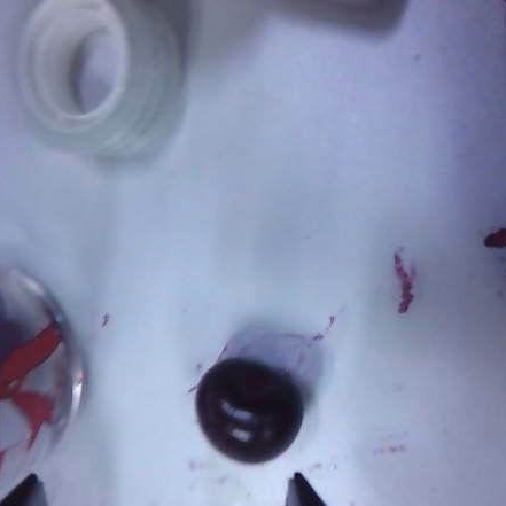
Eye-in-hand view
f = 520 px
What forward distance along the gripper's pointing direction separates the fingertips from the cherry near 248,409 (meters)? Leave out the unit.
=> 0.031
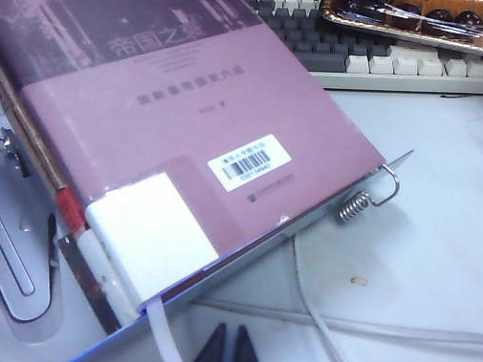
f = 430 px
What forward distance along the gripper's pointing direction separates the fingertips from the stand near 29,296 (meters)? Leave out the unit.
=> 0.106
